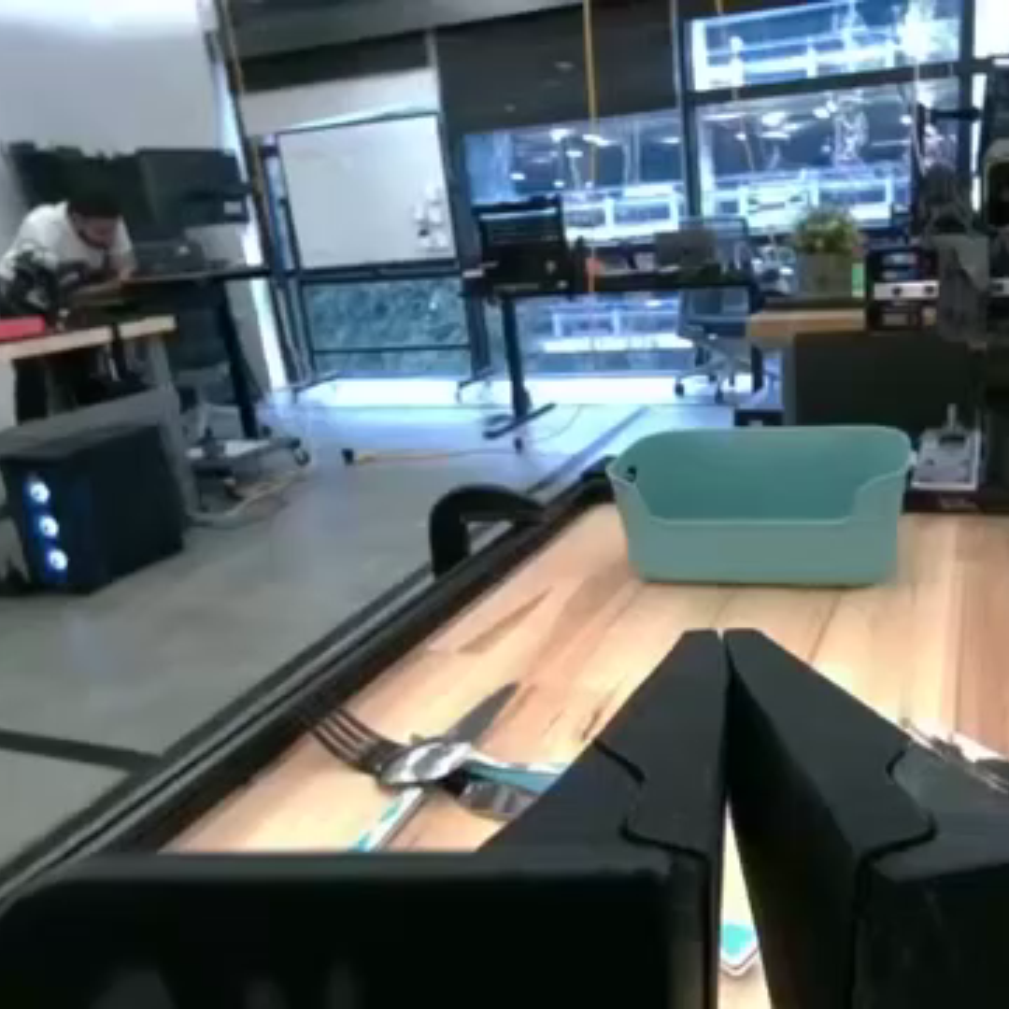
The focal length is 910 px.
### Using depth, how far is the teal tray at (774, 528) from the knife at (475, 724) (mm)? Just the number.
234

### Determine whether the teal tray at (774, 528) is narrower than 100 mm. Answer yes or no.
No

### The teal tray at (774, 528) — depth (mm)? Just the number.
594

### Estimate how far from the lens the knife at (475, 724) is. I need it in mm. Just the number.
473

